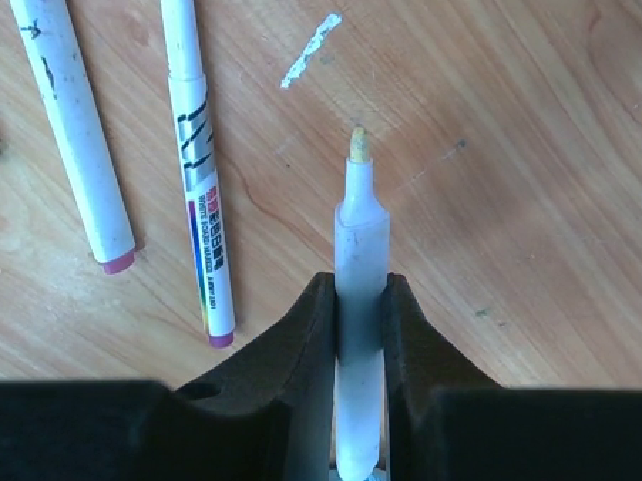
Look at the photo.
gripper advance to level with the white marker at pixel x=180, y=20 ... 4.7 centimetres
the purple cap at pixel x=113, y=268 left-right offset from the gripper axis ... 8.3 centimetres left
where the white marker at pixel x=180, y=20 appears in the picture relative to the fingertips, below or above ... above
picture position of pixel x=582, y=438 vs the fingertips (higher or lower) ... lower
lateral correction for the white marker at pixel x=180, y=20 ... left
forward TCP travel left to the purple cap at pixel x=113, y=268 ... 2.2 centimetres
